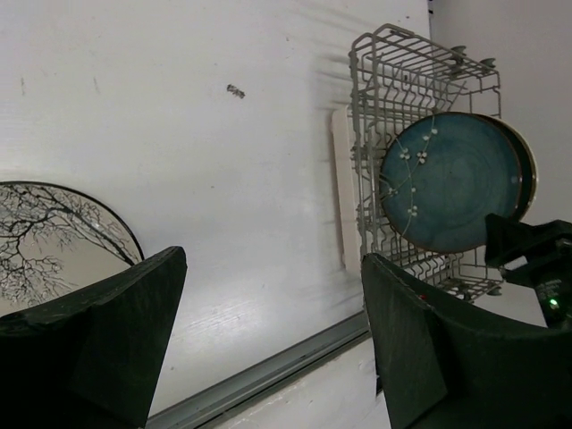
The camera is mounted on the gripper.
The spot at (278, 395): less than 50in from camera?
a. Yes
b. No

a.

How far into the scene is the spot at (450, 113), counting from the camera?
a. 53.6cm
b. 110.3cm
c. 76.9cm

a.

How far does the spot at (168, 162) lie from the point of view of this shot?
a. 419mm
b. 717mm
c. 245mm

a.

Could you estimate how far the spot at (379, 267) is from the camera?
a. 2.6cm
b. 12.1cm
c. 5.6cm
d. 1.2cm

b.

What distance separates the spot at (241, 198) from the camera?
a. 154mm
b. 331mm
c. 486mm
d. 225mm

c.

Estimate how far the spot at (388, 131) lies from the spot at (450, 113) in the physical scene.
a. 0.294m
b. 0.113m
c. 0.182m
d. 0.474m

b.

